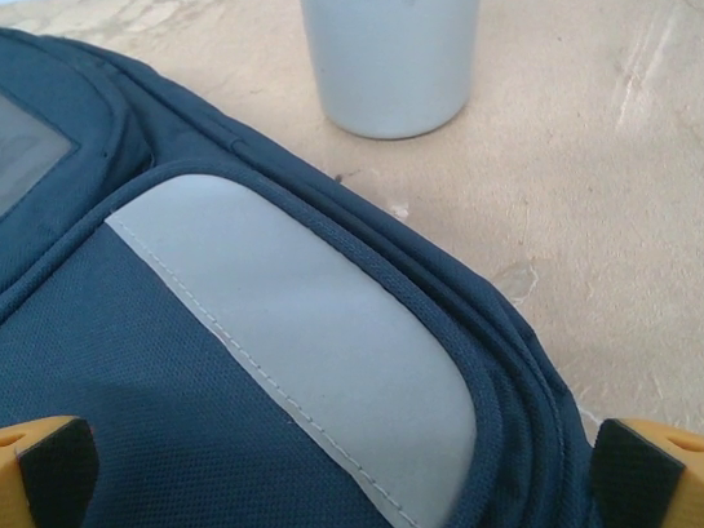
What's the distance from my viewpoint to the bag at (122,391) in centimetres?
Approx. 11.4 centimetres
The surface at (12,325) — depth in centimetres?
Approx. 13.0 centimetres
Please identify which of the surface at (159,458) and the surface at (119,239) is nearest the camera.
The surface at (159,458)
